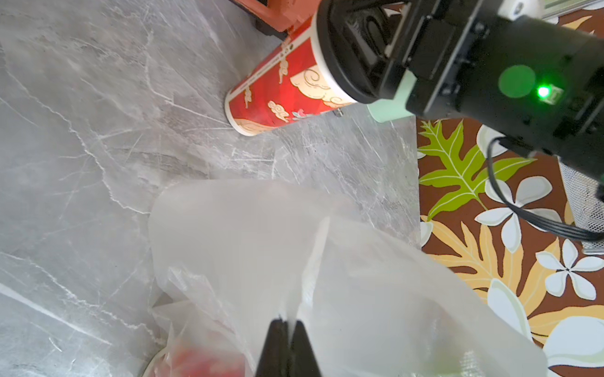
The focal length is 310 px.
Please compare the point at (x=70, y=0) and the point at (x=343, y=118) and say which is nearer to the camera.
The point at (x=70, y=0).
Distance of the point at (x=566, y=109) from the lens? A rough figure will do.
148 mm.
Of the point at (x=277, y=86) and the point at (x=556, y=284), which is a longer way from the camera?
The point at (x=556, y=284).
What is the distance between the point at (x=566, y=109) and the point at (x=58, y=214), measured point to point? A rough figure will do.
328 mm.
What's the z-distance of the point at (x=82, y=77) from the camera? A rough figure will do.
247 mm.
